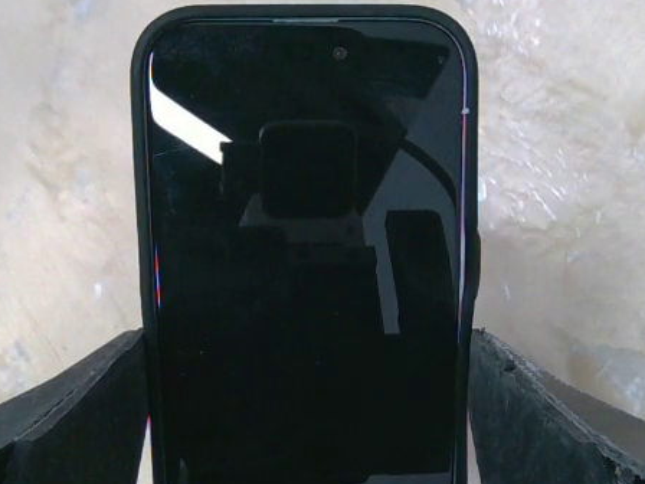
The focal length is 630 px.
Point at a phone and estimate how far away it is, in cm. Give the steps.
Location: (305, 104)
Edges: (143, 309), (473, 304)
Apparent size = √((473 − 143)² + (309 − 304)²) = 330 px
Actual size ≈ 7.4 cm
Depth = focal length × actual size ÷ apparent size = 630 × 7.4 ÷ 330 = 14.1 cm
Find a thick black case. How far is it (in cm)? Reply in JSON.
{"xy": [199, 13], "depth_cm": 13.3}
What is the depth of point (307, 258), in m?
0.14
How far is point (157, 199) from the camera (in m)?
0.14
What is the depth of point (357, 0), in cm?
27.6
